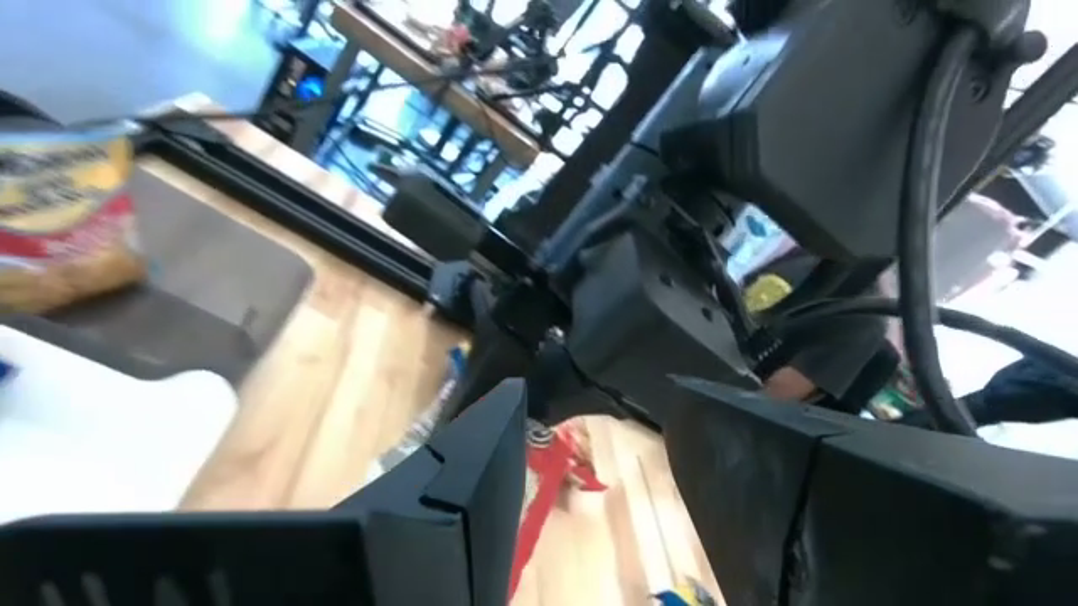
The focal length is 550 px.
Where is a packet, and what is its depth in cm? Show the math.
Position in the image: (69, 243)
Opposite edges: (63, 132), (74, 300)
Apparent size = sqrt((74 - 63)**2 + (300 - 132)**2) = 168 px
Actual size ~ 10.1 cm
Depth = focal length * actual size / apparent size = 550 * 10.1 / 168 = 33.1 cm
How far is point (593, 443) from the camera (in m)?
0.672
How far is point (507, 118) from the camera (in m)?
1.881
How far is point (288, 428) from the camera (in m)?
0.397
